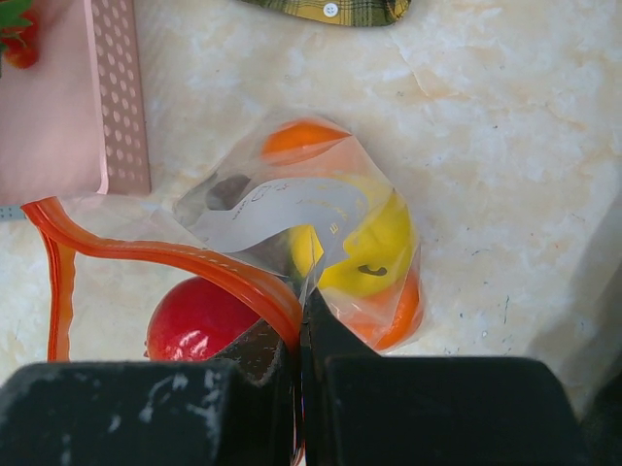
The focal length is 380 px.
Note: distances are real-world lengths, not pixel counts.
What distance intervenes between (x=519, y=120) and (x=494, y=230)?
0.097m

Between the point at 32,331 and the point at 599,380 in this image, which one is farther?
the point at 32,331

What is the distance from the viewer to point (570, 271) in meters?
0.325

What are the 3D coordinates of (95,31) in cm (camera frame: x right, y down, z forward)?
(-15.6, -14.8, 27.2)

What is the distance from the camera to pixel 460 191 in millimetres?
329

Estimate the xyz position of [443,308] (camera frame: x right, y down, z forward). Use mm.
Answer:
(116, 63, 333)

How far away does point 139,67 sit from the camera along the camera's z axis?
0.344 m

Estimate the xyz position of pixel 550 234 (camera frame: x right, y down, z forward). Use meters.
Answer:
(0.207, -0.002, 0.325)

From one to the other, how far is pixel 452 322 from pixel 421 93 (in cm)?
20.2

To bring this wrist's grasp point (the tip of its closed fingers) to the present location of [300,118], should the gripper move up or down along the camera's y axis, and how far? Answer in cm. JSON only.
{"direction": "up", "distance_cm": 12.2}

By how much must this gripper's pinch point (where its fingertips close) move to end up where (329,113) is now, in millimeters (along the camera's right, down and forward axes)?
(20, -129, 186)

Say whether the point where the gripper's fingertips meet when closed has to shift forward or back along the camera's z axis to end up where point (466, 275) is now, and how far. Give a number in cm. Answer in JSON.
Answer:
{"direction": "forward", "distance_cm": 18.2}

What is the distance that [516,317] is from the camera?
1.080ft

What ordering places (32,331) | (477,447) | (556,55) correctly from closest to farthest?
1. (477,447)
2. (556,55)
3. (32,331)

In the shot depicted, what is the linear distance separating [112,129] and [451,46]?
0.285 m

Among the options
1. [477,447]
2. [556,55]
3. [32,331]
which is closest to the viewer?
[477,447]

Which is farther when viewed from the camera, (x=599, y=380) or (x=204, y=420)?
(x=599, y=380)

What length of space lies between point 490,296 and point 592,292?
0.087 metres

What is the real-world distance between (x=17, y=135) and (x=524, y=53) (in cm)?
46.2

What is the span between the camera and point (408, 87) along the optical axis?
1.081 ft

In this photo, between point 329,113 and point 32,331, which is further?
point 32,331

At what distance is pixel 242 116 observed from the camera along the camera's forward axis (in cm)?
34.0

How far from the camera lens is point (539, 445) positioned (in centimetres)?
3.0

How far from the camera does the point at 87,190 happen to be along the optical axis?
0.349 m

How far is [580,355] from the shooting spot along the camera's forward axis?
0.327 m

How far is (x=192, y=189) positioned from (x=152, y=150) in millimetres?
53

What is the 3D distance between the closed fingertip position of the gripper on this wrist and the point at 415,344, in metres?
0.223
